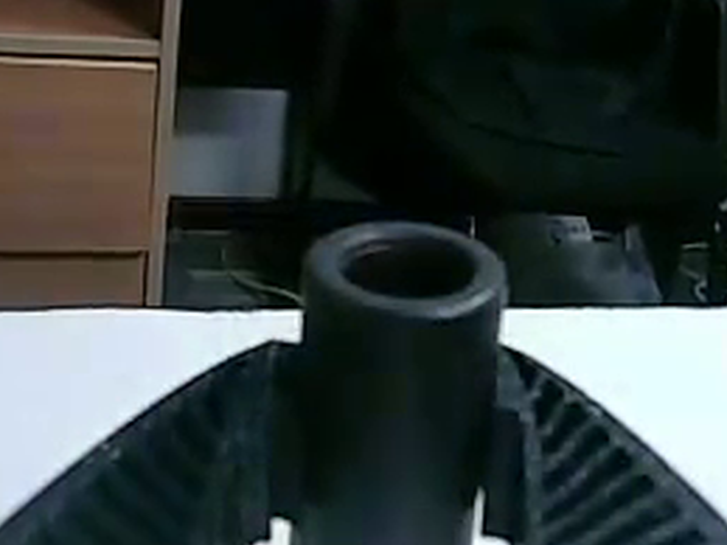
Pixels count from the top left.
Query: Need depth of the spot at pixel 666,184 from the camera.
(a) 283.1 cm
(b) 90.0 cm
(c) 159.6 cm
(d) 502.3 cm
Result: c
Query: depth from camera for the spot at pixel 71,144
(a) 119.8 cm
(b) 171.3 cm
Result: a
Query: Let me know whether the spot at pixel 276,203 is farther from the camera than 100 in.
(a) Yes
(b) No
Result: b
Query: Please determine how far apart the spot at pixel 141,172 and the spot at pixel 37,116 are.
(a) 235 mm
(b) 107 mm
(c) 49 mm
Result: b
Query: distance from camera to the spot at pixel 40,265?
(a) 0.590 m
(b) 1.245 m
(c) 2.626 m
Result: b
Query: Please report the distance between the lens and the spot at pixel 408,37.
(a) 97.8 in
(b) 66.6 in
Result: b
